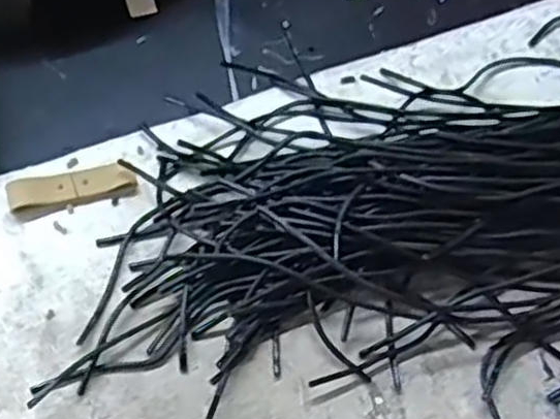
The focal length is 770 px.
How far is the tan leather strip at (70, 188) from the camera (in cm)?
36.7
